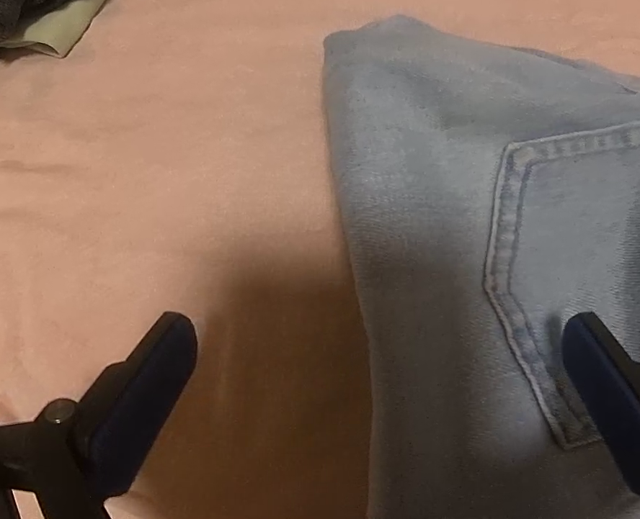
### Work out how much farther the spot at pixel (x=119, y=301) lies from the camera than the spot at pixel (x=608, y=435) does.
6.4cm more distance.

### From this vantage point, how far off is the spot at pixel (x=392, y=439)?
Close to 11.0cm.

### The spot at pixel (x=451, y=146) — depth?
It's about 12.9cm away.

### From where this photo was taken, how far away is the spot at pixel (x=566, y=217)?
Estimated at 11.5cm.

